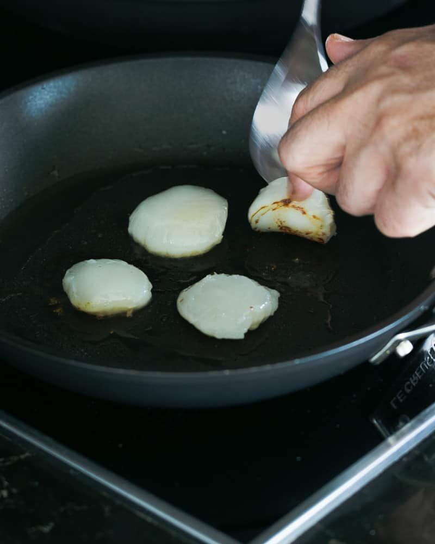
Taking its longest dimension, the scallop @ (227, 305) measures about four centimetres.
